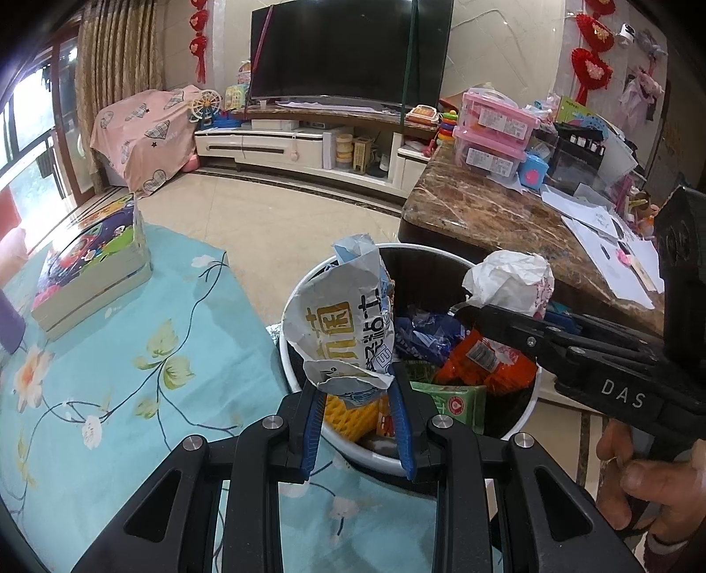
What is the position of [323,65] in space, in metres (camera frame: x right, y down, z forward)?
(-0.158, -1.256, 1.066)

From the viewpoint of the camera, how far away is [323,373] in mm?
91

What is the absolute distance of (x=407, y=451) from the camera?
7.4 cm

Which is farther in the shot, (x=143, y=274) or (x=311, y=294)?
(x=143, y=274)

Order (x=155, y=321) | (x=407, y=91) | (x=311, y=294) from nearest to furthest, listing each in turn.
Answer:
(x=311, y=294)
(x=155, y=321)
(x=407, y=91)

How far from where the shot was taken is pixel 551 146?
24.42 inches

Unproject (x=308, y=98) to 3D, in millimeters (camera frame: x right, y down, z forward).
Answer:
(-246, -1130, 1222)

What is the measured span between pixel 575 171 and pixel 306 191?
1.225 meters

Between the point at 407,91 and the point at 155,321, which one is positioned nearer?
the point at 155,321

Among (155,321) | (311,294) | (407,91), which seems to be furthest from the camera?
(407,91)

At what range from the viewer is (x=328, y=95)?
3.873 feet

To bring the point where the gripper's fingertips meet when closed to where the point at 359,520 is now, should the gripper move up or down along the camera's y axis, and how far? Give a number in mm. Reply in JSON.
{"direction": "down", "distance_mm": 97}

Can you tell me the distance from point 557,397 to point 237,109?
6.765 feet

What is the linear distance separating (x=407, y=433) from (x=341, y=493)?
104 millimetres

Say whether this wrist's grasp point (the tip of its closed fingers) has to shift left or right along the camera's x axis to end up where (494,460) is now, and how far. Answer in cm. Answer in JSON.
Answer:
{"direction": "right", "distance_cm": 4.2}

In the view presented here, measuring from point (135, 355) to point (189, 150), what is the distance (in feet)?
6.339

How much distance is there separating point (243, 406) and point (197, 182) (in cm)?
175.8

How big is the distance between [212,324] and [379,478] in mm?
181

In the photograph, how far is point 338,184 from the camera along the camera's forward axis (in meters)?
1.337

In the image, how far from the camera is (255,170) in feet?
4.808

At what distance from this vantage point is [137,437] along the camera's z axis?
14.3cm

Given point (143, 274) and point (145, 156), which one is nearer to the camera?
point (143, 274)

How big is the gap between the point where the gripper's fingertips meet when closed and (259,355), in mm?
103

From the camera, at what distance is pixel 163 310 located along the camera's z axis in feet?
0.742

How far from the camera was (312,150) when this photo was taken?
47.40 inches

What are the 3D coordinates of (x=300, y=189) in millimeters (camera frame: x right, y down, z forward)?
(-276, -592, 1352)

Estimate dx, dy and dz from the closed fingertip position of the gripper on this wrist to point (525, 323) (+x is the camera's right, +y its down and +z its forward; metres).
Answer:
(0.104, -0.023, 0.014)
